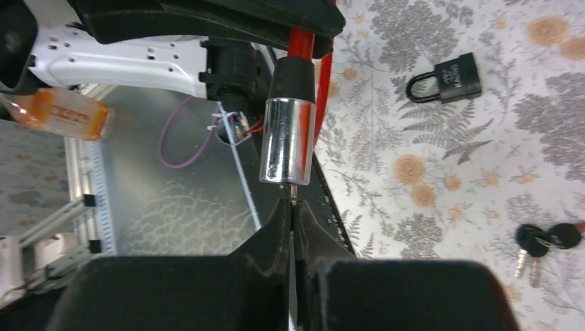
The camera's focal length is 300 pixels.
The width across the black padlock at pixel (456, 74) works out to 5.2cm.
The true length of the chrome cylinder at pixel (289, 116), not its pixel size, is 4.0cm.
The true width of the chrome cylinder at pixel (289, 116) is 2.4cm.
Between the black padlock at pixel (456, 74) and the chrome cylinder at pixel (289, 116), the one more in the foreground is the chrome cylinder.
